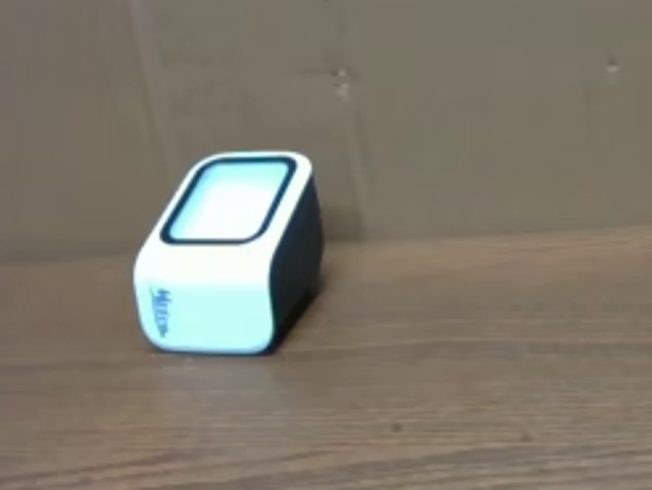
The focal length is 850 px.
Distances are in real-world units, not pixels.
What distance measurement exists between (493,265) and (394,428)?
190 mm

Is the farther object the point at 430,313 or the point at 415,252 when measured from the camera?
the point at 415,252

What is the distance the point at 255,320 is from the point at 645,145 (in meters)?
0.294

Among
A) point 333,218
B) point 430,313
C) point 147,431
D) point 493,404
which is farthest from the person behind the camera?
point 333,218

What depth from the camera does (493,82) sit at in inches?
23.09

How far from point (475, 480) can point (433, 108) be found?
0.305 meters

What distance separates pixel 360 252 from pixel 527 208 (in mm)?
130

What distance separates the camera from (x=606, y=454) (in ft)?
1.240

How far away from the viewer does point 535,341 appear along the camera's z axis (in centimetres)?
48.2

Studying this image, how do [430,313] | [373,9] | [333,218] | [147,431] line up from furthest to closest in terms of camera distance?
1. [333,218]
2. [373,9]
3. [430,313]
4. [147,431]

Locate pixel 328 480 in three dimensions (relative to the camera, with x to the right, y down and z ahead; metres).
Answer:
(0.003, 0.111, 0.405)

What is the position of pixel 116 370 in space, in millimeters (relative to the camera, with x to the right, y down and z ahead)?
(-123, 77, 548)

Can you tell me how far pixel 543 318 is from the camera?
1.659 ft

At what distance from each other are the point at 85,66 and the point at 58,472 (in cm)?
32.8

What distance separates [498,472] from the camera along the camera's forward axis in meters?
0.384

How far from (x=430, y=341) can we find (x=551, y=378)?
86mm

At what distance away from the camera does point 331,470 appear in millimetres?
413

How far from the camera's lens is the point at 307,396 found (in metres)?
0.478

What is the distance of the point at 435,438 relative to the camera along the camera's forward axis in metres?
0.417

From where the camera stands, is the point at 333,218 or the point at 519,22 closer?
the point at 519,22

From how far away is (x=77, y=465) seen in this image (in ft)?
1.517

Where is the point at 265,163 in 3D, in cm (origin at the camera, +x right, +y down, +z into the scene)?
(-3.6, -5.3, 57.8)

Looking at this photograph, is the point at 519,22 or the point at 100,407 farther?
the point at 519,22
